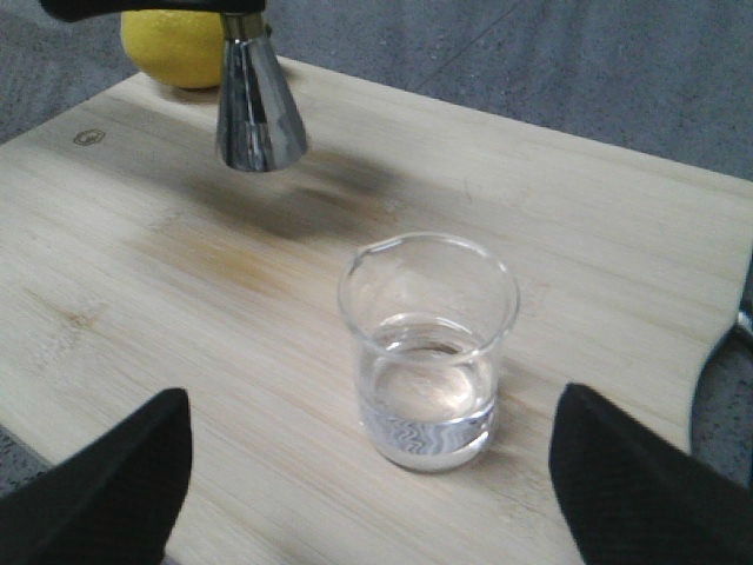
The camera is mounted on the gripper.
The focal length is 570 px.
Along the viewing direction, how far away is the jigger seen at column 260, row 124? The jigger seen at column 260, row 124 lies at roughly 236 mm from the camera.
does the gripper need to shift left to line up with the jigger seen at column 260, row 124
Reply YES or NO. YES.
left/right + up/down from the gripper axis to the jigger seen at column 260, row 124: To line the gripper up with the jigger seen at column 260, row 124 in its own frame, it should move 48 mm to the left and 44 mm up.
